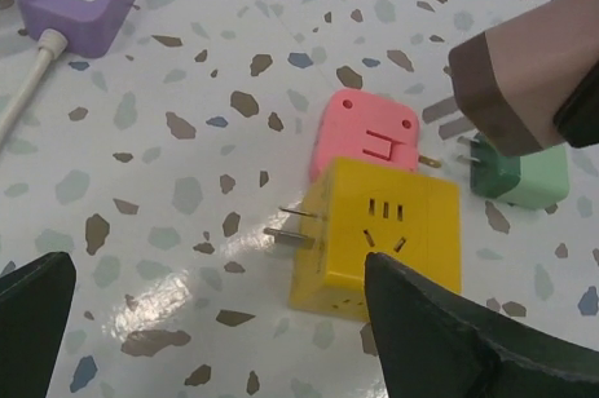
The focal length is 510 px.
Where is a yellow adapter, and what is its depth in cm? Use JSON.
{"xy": [364, 208], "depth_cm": 21.1}
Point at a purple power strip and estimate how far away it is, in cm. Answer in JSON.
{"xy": [88, 22], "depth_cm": 26.2}
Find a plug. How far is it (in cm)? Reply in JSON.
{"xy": [534, 180], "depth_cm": 27.2}
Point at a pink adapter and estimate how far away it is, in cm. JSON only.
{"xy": [370, 128], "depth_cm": 28.0}
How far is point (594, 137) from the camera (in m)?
0.142
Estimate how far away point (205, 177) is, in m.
0.269
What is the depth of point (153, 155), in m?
0.269
